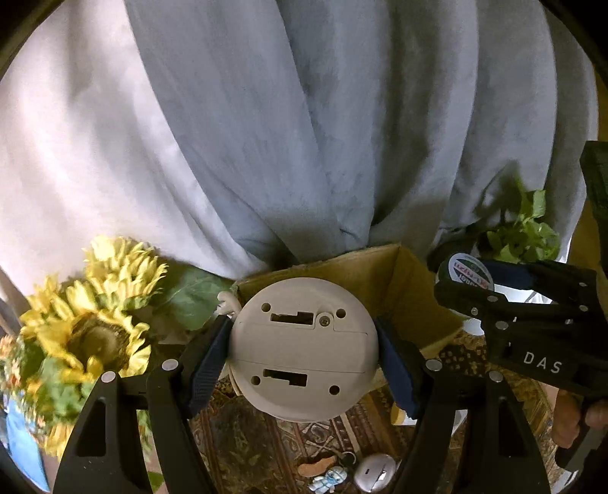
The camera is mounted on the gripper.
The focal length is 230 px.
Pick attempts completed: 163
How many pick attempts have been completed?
163 pick attempts have been completed.
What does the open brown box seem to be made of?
It seems to be made of cardboard.
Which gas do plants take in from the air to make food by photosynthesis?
Plants take in carbon dioxide.
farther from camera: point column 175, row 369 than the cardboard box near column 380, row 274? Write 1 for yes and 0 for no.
0
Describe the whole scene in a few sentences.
A black gripper holds a round, pale plastic object with slots and small holes in it, in front of an open box. Yellow flowers stand on the left, a green plant is on the right, and grey and white curtains hang behind. Below is a patterned cloth with a few small items on it, and a second black gripper with a hand near it reaches in from the right.
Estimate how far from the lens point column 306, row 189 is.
I'd say 22 centimetres.
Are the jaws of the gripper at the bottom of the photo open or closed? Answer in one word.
Open
